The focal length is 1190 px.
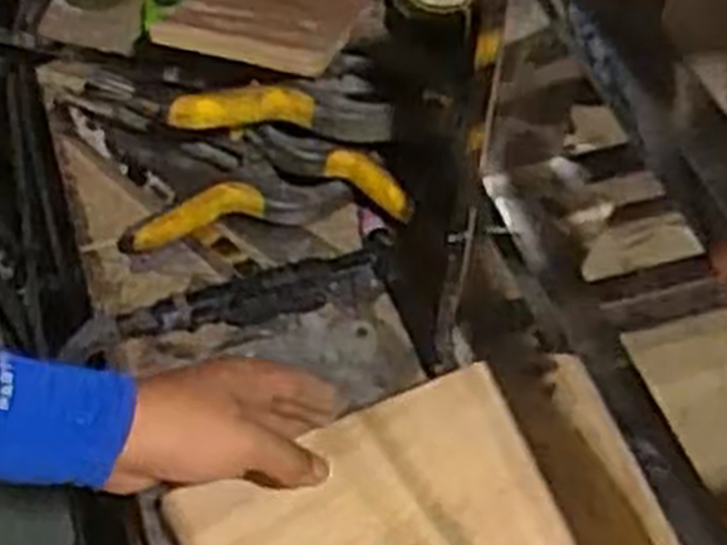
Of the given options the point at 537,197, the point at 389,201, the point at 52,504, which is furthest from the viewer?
the point at 52,504

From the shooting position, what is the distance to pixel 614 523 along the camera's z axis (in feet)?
2.29

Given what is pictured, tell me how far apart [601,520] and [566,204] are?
18.3cm

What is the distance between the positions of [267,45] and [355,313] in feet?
0.67

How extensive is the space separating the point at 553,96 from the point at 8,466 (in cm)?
62.5

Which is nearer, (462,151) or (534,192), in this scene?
(534,192)

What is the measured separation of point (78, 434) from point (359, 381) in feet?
1.03

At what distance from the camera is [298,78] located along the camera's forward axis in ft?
2.87

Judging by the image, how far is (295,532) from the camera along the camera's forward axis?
0.68 metres

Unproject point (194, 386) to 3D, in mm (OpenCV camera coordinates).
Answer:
(-87, 59, 608)

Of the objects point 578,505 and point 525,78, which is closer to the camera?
point 578,505

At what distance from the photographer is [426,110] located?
91.3 cm

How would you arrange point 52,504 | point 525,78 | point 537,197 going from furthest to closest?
1. point 52,504
2. point 525,78
3. point 537,197

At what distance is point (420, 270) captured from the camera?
89.1 cm

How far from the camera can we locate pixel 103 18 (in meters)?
1.04

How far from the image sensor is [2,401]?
1.781 feet

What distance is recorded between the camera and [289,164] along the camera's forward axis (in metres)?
0.90

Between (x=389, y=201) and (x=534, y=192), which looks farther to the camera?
(x=389, y=201)

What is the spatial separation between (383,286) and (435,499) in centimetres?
22.0

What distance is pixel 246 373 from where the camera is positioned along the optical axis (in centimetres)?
64.6

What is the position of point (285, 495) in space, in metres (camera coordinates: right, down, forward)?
(-0.046, 0.131, 0.696)

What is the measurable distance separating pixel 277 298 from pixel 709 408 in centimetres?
31.1

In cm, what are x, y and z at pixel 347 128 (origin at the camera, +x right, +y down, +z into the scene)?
(-1.3, -10.3, 87.7)
